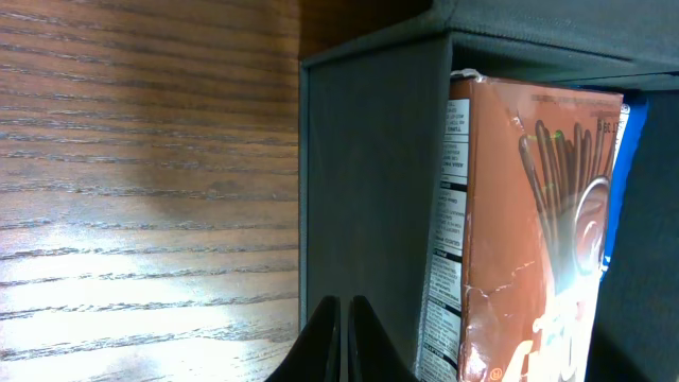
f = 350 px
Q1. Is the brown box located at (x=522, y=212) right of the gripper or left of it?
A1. right

